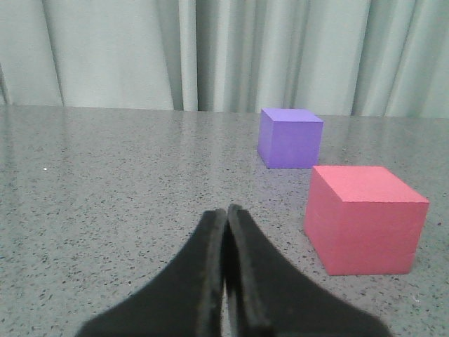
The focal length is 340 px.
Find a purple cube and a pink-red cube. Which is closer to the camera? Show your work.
Purple cube: pixel (289, 137), depth ≈ 40.1 cm
Pink-red cube: pixel (365, 217), depth ≈ 22.7 cm
Depths: 22.7 < 40.1
Closer to the camera: pink-red cube
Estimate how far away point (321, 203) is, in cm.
25.6
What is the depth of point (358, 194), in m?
0.23
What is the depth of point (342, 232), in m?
0.23
